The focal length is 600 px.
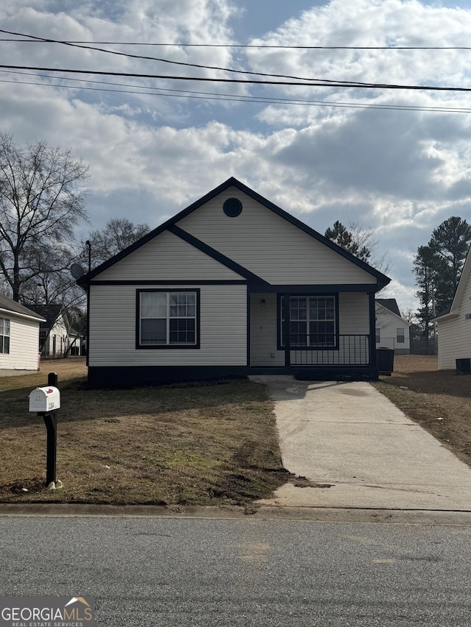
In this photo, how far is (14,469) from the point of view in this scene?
325 inches

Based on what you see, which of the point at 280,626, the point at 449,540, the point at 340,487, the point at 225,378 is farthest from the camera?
the point at 225,378

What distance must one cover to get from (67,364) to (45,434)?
109 ft

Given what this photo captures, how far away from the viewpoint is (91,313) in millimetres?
19690

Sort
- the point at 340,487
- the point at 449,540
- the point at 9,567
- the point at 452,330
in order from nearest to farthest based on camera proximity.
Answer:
the point at 9,567 < the point at 449,540 < the point at 340,487 < the point at 452,330

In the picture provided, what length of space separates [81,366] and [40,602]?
3637 cm

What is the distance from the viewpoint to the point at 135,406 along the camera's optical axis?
48.2ft

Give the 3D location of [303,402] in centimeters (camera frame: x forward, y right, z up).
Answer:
(1568, 176, -231)

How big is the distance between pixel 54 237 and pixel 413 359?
102ft

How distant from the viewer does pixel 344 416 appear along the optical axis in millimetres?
13864

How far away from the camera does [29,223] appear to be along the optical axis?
4936 cm

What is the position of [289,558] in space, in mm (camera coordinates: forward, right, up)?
(5256, 469, -2141)

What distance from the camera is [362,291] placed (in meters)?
20.6

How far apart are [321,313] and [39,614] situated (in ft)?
58.4

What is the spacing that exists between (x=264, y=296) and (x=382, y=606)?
57.7 ft

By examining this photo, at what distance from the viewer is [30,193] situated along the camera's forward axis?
49.0 m

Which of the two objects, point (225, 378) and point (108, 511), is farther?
point (225, 378)

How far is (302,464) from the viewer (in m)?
9.63

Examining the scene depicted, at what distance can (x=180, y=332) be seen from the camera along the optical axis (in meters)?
19.6

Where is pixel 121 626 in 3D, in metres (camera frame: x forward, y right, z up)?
(3.91, -0.73, -2.03)

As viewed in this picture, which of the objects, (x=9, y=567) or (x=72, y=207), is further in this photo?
(x=72, y=207)

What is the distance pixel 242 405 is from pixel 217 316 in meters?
5.16

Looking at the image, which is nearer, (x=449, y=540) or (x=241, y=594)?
(x=241, y=594)
